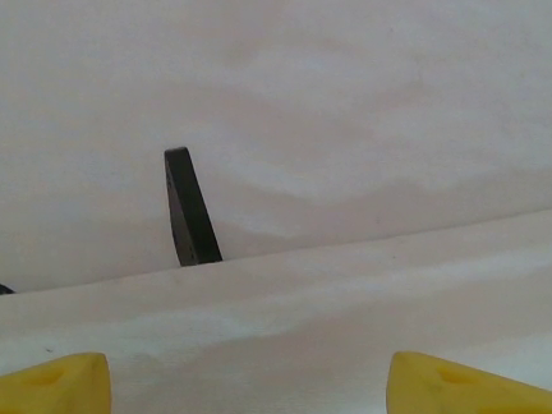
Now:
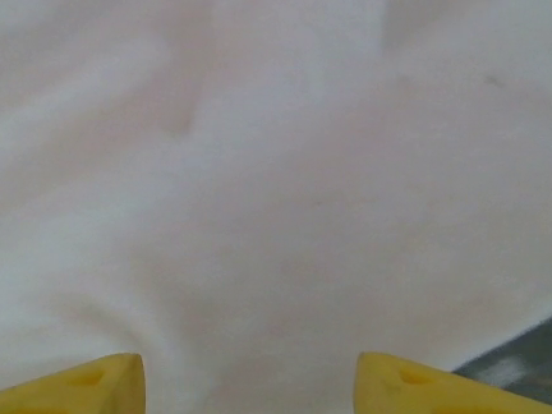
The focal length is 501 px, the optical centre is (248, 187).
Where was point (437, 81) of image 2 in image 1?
out of view
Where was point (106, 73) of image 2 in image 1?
[496, 272]
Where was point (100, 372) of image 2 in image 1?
on the gripper
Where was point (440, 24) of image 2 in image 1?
out of view
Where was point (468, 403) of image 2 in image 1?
on the gripper
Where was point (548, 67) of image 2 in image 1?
out of view
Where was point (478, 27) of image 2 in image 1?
out of view
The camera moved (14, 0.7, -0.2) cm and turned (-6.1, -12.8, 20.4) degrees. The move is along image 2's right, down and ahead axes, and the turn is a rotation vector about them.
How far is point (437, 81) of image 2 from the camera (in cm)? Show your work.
Same point in image 1: out of view, so can't triangulate
Estimated depth: about 12.0 cm
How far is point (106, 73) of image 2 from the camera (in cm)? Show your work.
Same point in image 1: (496, 272)
Lens distortion: small
With the camera's turn undone = (496, 272) rotated by (6.1, 12.8, -20.4) degrees = (660, 101)
Shift in x = 660 - 106 = 554 px
Pixels from centre = 660 - 248 = 412 px
Depth = (focal length * move right - pixels from centre * move ahead) / shift = (501 * 14 - 412 * (-0.2)) / 554 = (7014 - (-82.4)) / 554 = 7096.4 / 554 = 12.8 cm
